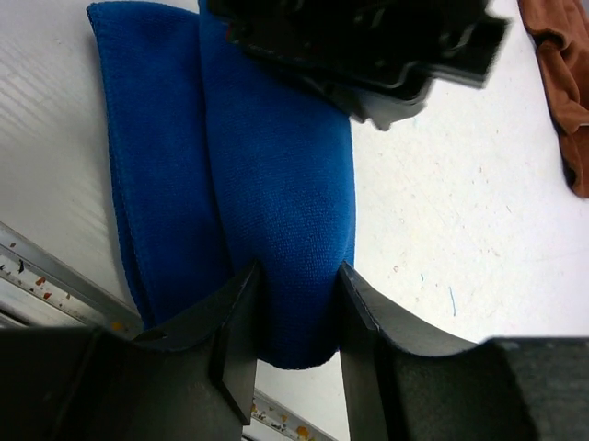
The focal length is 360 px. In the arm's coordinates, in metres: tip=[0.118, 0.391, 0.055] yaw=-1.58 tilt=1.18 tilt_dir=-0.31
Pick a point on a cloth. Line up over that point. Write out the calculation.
Cloth: at (232, 170)
Spot straight below the gripper: (298, 269)
Offset right in the image ≈ -0.029 m
Offset up in the image ≈ 0.039 m
Image right, in the arm's axes = (cos(yaw), sin(yaw)) = (cos(-1.58), sin(-1.58)) = (-0.009, -1.000)
Image up, in the arm's axes = (-sin(yaw), cos(yaw)) = (1.000, -0.009)
Move = offset right * image right + offset up * image up = -0.029 * (-0.009, -1.000) + 0.039 * (1.000, -0.009) = (0.039, 0.029) m
Goal = tip + move = (0.118, 0.391) + (0.039, 0.029) = (0.157, 0.420) m
Length of the move = sqrt(0.039^2 + 0.029^2) = 0.049 m
Lined up before moving (within 0.02 m)? 0.049 >= 0.02, so no
